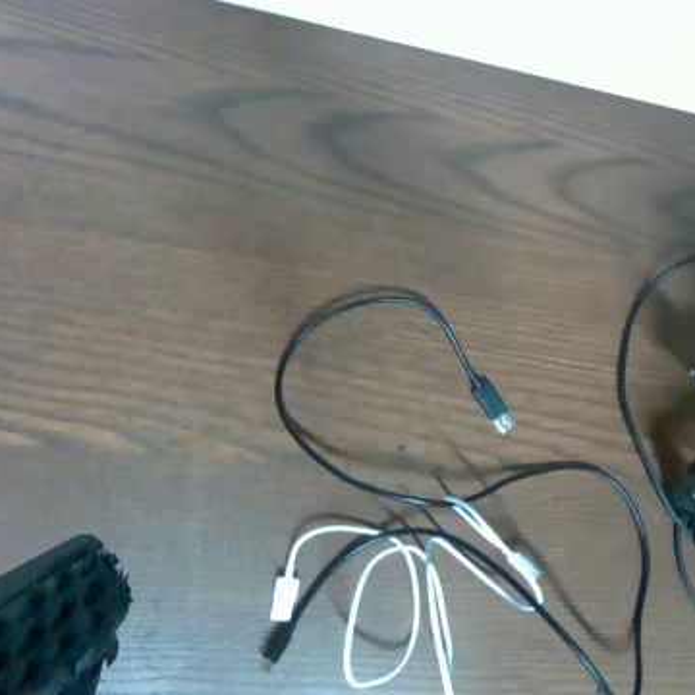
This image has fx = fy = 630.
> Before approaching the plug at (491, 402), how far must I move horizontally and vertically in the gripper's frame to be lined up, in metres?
Right: 0.046 metres, down: 0.171 metres.
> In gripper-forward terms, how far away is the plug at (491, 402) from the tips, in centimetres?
33.3 centimetres.
